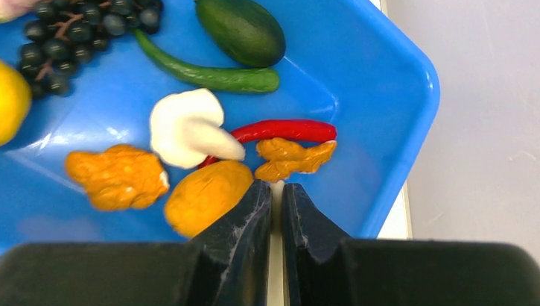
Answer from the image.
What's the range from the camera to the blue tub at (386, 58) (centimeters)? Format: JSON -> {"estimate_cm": 30.6}
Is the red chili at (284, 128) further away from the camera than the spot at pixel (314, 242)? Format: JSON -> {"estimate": true}
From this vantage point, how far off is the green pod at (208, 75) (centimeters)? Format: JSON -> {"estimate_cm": 31.9}
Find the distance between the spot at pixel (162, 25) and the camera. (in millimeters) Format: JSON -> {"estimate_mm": 326}
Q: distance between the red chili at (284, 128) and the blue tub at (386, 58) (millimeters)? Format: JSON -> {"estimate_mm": 124}
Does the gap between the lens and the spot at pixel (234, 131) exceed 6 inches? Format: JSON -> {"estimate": true}
